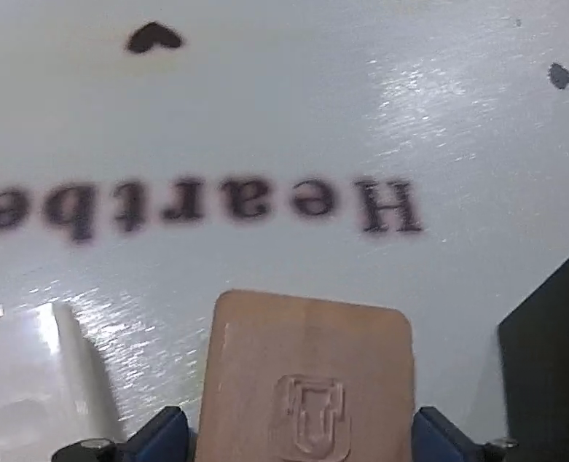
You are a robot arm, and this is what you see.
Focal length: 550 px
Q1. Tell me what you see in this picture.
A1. A tan, rounded-corner block with a U-shaped mark sits between two dark gripper fingertips on a shiny white surface with upside-down printed lettering, with a white object on the left and a black one on the right.

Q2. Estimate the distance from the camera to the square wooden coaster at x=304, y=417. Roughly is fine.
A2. 13 centimeters

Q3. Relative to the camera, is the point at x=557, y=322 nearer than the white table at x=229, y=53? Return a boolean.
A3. true

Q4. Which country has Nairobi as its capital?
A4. Kenya

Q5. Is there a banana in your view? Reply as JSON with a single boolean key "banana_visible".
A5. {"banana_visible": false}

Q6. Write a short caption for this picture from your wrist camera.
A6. Gripper at a tan block on a printed white surface

